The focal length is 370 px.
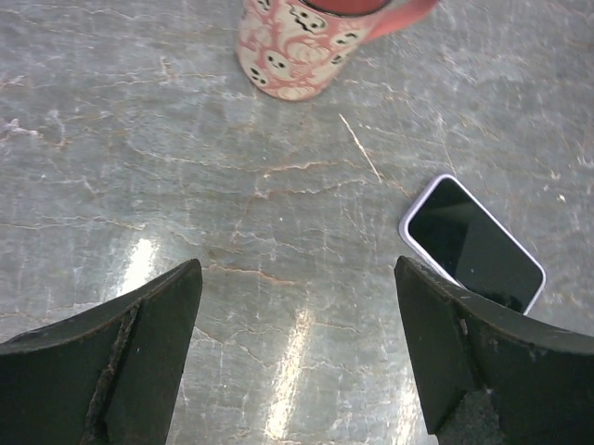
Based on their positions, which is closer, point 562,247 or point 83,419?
point 83,419

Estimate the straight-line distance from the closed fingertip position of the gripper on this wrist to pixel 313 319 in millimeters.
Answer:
157

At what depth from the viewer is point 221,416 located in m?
0.269

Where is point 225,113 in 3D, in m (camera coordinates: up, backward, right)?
(0.089, -0.291, -0.061)

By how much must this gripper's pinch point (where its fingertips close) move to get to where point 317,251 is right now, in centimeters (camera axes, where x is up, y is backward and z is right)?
(-0.4, -15.1, 1.5)

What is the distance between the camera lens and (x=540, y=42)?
38.7 centimetres

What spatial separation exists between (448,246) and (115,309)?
28.8 cm

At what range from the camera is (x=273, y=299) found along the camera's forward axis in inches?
11.31

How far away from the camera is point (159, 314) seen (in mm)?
107

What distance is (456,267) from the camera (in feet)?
1.051

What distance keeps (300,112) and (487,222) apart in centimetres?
19.8

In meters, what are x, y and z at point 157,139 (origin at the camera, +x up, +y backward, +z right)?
(0.064, -0.275, -0.110)

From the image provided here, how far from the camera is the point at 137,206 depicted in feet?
0.877

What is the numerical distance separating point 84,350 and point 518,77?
443 mm

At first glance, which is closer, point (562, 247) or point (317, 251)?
point (317, 251)

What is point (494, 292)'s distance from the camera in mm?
329

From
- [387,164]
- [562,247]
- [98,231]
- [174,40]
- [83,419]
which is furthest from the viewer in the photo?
[562,247]

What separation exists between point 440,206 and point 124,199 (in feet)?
0.848

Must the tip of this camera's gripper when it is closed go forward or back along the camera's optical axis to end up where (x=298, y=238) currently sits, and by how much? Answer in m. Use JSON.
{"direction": "forward", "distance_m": 0.148}

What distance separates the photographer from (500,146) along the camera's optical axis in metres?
0.361

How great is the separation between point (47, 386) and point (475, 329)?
8.6 centimetres

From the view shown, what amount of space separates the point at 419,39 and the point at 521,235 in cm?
21.7

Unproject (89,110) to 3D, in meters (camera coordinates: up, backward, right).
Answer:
(0.083, -0.264, -0.156)

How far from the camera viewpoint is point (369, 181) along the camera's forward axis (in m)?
0.319

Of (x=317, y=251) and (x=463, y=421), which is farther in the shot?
(x=317, y=251)

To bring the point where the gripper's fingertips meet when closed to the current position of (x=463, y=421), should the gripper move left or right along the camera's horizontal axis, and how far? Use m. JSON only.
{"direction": "right", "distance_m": 0.042}

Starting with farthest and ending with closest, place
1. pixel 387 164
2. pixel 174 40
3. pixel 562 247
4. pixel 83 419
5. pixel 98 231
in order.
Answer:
pixel 562 247
pixel 387 164
pixel 174 40
pixel 98 231
pixel 83 419
